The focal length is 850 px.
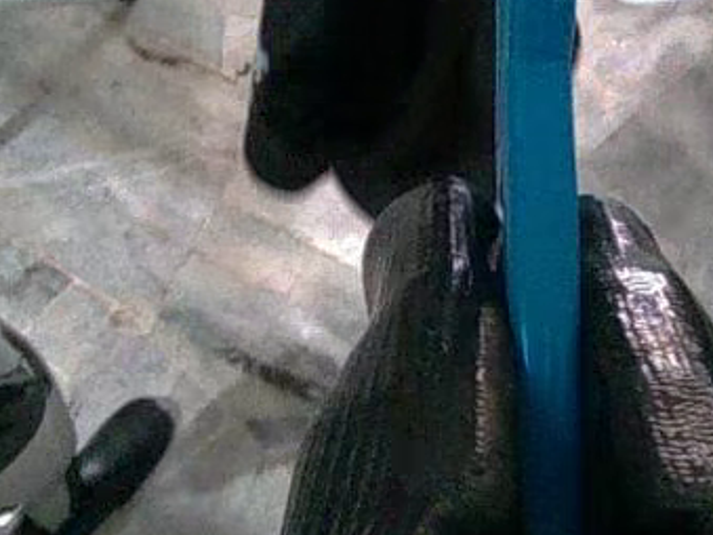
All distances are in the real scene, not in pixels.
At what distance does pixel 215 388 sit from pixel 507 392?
87.0 centimetres

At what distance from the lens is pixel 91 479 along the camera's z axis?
0.84 metres

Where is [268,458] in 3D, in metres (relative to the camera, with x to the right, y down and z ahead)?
(-0.084, 0.187, 0.880)

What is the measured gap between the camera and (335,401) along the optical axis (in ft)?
0.22

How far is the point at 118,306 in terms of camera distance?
3.140 ft

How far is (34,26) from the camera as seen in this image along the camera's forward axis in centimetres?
110.6

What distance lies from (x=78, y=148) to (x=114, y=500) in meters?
0.41

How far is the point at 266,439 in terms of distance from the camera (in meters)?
0.89

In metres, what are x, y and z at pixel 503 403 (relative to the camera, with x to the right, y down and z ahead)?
(0.011, 0.010, 0.064)

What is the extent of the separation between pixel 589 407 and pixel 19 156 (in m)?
1.06

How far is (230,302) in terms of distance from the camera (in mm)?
948

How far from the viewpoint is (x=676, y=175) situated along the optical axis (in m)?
0.98

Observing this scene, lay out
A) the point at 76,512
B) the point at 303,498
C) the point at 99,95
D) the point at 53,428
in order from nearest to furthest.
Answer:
the point at 303,498 < the point at 53,428 < the point at 76,512 < the point at 99,95

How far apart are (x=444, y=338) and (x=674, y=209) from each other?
0.97 meters

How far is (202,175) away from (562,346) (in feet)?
3.17

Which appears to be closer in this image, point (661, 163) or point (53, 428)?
point (53, 428)

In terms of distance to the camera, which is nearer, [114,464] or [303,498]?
[303,498]

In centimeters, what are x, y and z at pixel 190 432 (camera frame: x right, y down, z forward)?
(-16.3, 16.3, 89.8)

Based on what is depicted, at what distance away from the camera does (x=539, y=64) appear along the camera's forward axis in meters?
0.07

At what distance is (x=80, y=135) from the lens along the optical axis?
1040mm

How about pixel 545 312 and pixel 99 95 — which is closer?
pixel 545 312

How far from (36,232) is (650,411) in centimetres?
100.8

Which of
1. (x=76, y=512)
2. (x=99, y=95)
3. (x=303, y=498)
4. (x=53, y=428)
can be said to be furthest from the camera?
(x=99, y=95)
